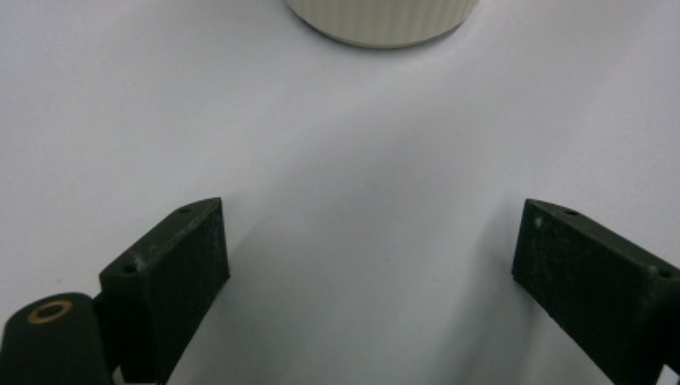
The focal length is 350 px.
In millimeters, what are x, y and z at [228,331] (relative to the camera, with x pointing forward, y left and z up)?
(94, 30, -38)

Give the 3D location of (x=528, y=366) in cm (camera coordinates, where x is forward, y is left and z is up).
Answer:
(9.1, -5.0, -4.6)

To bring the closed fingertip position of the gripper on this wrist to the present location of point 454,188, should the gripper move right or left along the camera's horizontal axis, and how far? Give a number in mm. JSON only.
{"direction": "right", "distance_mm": 27}

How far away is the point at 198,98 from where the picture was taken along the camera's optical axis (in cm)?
12.7

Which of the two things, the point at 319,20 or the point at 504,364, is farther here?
the point at 319,20

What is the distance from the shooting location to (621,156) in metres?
0.12

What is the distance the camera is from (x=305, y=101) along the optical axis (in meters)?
0.13

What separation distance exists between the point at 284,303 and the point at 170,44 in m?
0.11

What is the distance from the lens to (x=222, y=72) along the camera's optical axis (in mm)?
132

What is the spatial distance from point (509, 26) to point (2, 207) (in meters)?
0.19

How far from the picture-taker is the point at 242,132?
121 mm

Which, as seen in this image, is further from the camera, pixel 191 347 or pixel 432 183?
pixel 432 183

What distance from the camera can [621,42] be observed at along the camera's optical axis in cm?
14.0

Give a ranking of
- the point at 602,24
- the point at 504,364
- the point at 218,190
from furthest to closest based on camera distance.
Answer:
the point at 602,24
the point at 218,190
the point at 504,364

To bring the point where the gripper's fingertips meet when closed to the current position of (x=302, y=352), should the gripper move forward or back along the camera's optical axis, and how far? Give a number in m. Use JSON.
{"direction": "back", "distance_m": 0.021}

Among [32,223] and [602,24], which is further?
[602,24]

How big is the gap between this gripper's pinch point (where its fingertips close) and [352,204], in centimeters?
0.8

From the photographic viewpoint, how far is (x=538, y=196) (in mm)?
112

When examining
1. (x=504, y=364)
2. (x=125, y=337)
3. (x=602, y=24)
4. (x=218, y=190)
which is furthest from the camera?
(x=602, y=24)

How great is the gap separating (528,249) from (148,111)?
129mm

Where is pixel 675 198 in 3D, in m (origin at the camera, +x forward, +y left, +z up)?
(0.111, -0.108, -0.002)

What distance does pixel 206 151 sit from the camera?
118mm

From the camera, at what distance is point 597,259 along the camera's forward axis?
0.220 ft

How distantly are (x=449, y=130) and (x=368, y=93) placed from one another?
0.03 meters

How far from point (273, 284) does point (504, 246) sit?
69 mm

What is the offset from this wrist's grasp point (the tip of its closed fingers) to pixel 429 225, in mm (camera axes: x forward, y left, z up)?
(-6, -18, -3)

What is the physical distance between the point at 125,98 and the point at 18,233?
0.181ft
